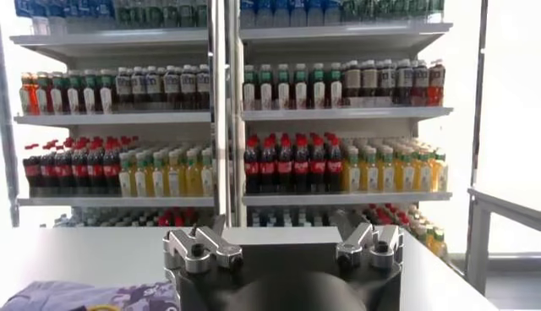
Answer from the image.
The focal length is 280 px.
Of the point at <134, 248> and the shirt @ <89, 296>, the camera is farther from the point at <134, 248>.
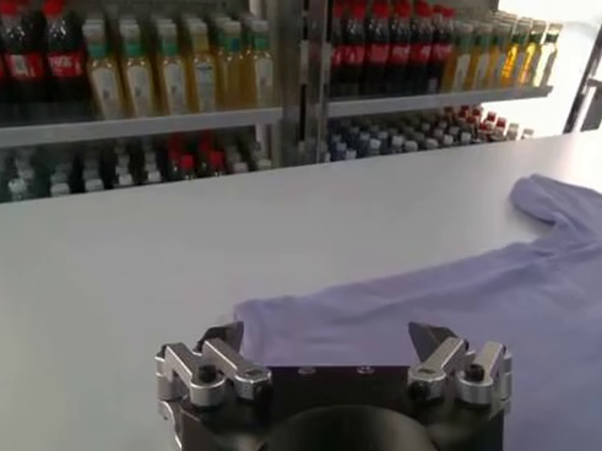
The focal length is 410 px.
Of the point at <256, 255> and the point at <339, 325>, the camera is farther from the point at <256, 255>.
